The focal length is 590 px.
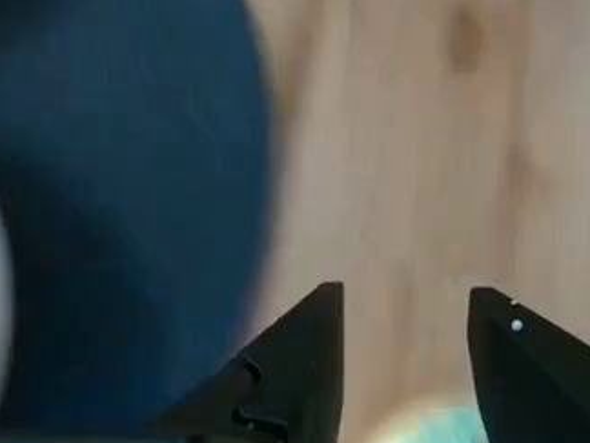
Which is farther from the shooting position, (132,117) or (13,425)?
(132,117)

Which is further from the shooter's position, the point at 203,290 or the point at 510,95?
the point at 510,95

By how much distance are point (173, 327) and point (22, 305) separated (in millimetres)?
50

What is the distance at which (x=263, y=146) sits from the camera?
0.23 metres

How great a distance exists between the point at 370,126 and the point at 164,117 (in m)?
0.08

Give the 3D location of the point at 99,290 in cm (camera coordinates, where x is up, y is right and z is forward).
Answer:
(-2.4, -6.7, 21.3)

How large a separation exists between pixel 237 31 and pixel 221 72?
0.064 ft

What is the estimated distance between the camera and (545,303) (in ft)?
0.77

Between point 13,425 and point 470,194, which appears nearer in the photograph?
point 13,425

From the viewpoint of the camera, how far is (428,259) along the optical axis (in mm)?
233

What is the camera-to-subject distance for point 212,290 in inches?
8.58

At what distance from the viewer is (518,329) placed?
8.3 cm

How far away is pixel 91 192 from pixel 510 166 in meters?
0.17

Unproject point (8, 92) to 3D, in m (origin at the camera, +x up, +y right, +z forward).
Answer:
(0.047, -0.103, 0.226)

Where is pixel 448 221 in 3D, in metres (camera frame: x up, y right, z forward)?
(0.000, 0.064, 0.237)

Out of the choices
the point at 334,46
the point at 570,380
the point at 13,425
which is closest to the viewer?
the point at 570,380

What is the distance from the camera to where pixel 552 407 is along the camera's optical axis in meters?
0.07

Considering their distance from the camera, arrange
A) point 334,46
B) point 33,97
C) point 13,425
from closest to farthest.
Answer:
1. point 13,425
2. point 33,97
3. point 334,46

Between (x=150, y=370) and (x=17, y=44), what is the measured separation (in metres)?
0.13

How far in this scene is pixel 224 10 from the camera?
0.24m

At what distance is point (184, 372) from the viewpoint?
0.21 m

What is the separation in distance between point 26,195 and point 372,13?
0.512 ft

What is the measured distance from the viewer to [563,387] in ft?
0.22
